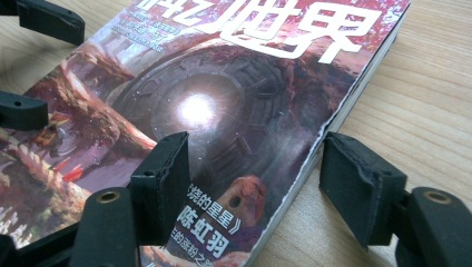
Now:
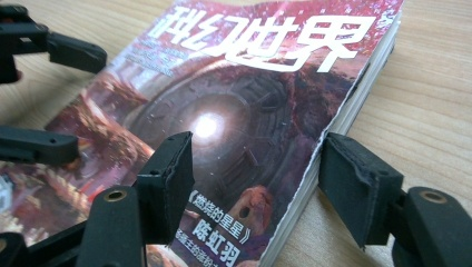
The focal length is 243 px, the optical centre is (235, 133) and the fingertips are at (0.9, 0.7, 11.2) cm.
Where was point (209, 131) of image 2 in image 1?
[199, 113]
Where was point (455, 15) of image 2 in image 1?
[461, 7]
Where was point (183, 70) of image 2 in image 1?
[173, 46]
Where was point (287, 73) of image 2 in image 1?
[286, 60]
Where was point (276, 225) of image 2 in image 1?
[269, 217]
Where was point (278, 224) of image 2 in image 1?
[272, 216]
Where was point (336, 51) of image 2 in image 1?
[339, 43]
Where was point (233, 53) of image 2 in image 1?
[228, 32]
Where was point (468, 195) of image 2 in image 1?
[461, 191]
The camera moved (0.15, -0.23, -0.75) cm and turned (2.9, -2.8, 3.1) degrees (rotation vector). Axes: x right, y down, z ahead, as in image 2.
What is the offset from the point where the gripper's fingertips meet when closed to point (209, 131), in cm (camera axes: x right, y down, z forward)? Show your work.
Same point in image 1: (199, 113)
Lens distortion: small
With the camera's turn undone = (199, 113) rotated by (-2.9, 2.8, -3.1) degrees = (210, 127)
Shift in y = 127 − 131 = -4 px, too small to triangulate
Depth ≈ 13.4 cm
Right of the camera = (x − centre x) × depth ÷ focal length = (209 − 235) × 13.4 ÷ 243 = -1.4 cm
Down from the camera = (y − centre y) × depth ÷ focal length = (131 − 133) × 13.4 ÷ 243 = -0.1 cm
Offset = (right, down, depth) − fingertips = (-1.4, -0.1, 13.4) − (0.9, 0.7, 11.2) = (-2.3, -0.8, 2.2) cm
Would the fingertips close on that exact spot? no
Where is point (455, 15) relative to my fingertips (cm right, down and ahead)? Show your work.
Same point in image 1: (461, 7)
Lens distortion: small
With the camera's turn undone = (461, 7) rotated by (-2.9, 2.8, -3.1) degrees = (471, 4)
Shift in x = 471 − 455 = 16 px
Pixels from centre = 471 − 235 = 236 px
Depth = (focal length × move right − pixels from centre × move ahead) ÷ shift = (243 × 0.15 − 236 × (-0.75)) ÷ 16 = (36.45 − (-177)) ÷ 16 = 213.45 ÷ 16 = 13.3 cm
Right of the camera = (x − centre x) × depth ÷ focal length = (455 − 235) × 13.3 ÷ 243 = 12.0 cm
Down from the camera = (y − centre y) × depth ÷ focal length = (15 − 133) × 13.3 ÷ 243 = -6.5 cm
Offset = (right, down, depth) − fingertips = (12.0, -6.5, 13.3) − (0.9, 0.7, 11.2) = (11.1, -7.2, 2.1) cm
Would the fingertips close on that exact spot? no
